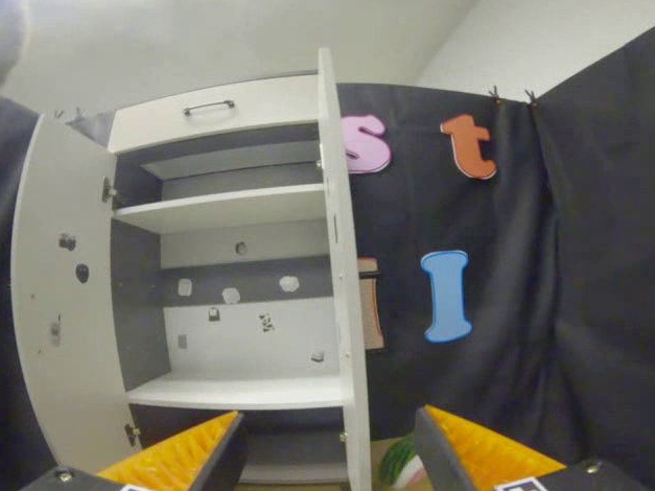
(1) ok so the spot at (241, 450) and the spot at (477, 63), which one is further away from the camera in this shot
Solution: The spot at (477, 63).
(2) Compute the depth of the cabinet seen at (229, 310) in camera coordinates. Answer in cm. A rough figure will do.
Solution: 86 centimetres.
